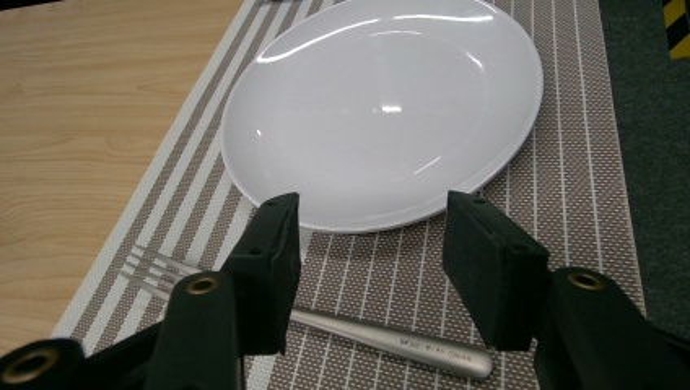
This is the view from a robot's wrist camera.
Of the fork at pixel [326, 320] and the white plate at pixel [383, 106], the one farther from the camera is the white plate.
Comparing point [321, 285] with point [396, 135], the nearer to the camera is point [321, 285].
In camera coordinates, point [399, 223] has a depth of 170mm.
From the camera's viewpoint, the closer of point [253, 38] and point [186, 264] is point [186, 264].
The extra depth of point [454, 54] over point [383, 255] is 55mm.
